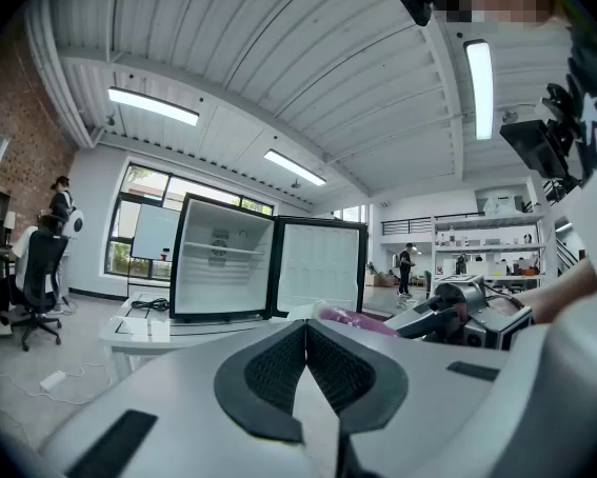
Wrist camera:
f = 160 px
[request] When you look at this photo, can you tell me which of the two, the spot at [175, 145] or the spot at [337, 103], is positioned farther away from the camera that took it? Answer in JSON.
[reply] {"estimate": "spot at [175, 145]"}
[request] which one is more distant the spot at [213, 126] or the spot at [318, 356]
Answer in JSON.
[reply] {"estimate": "spot at [213, 126]"}
[request] What's the range from the camera to the spot at [355, 182]? (Unit: feet) No need to be exact. Answer in JSON.
[reply] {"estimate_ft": 10}
[request] How far off is the spot at [270, 298] from whoever took this picture? (Unit: feet) No need to be exact. Answer in JSON.
[reply] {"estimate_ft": 2}
